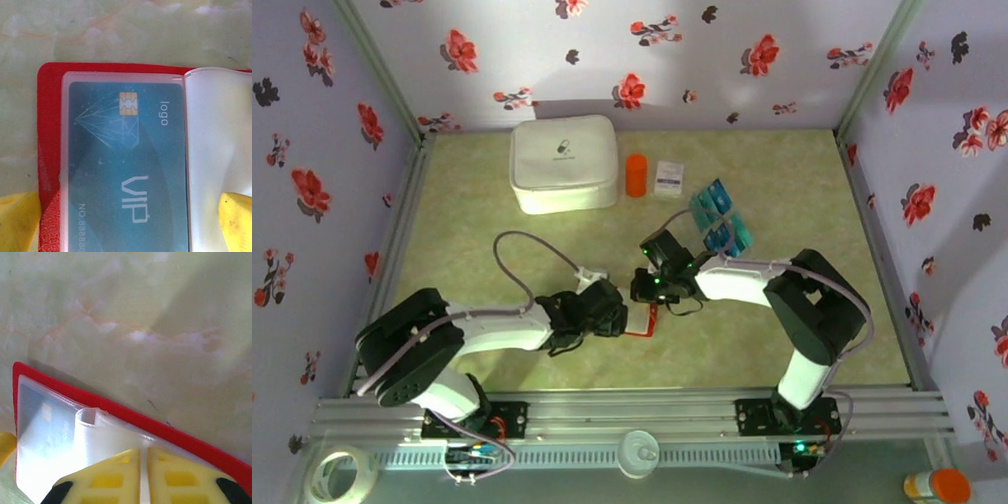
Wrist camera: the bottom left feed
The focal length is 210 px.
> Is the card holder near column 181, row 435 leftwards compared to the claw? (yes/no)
No.
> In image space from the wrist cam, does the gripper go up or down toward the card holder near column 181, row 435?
up
